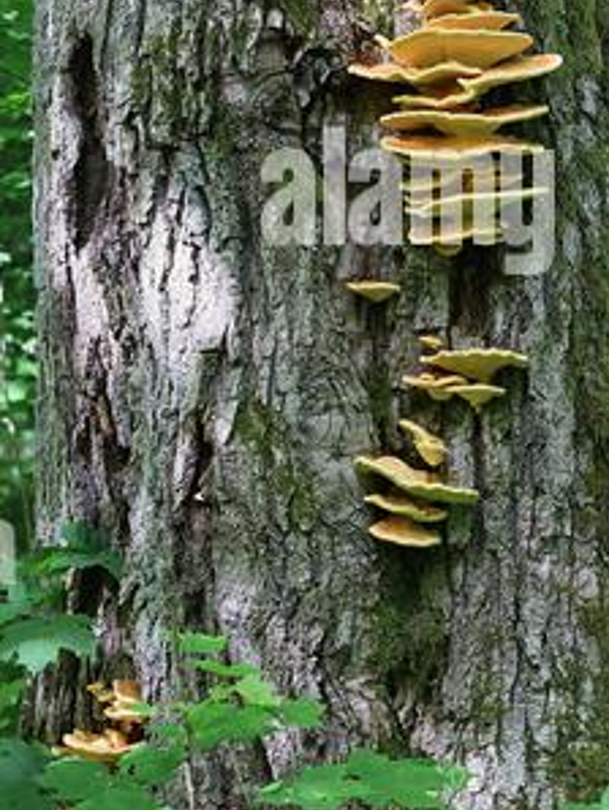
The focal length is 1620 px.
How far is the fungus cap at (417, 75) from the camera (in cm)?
350.4
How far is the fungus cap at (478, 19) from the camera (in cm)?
351.6
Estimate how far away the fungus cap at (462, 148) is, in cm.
350.8
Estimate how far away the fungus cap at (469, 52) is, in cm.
351.8
